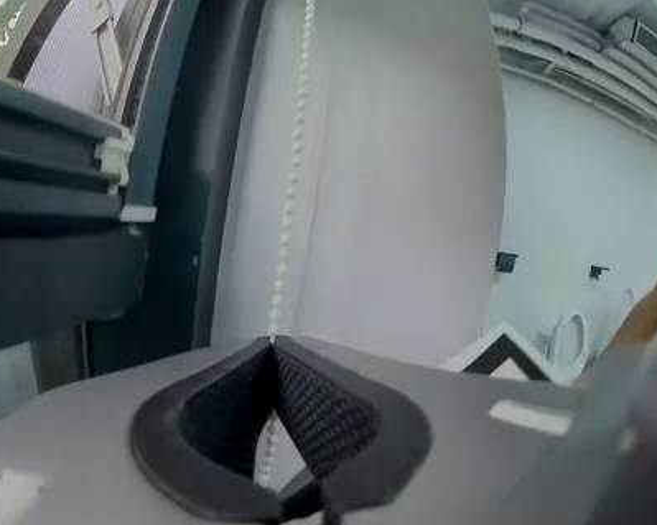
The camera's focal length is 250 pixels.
1. is the camera less than 13 inches away from point x=208, y=338
yep
2. Camera-to-point x=76, y=157 range? A rough figure will do. Say it as you would aloud.
three inches
3. Please report the distance between the lens and point x=349, y=213. A rough figure will do. Say it as you would aloud.
eight inches
4. Estimate the true distance between point x=349, y=213 and point x=208, y=338. A rough figure will do. Say it as you would aloud.
seven inches
5. how far away is point x=353, y=199 from the camera in this shot
A rough figure will do. Say it as you would aloud.
eight inches
6. How far into the scene is point x=445, y=130, counting from the camera? A rough figure will do. Say it as you would aloud.
seven inches
7. In this picture, how far from the camera is point x=313, y=158? A rough figure will do. Say it as you would aloud.
eight inches
8. How much is the distance from point x=172, y=124 to point x=76, y=157? A rough figure will do. Say it as you would aloud.
four inches
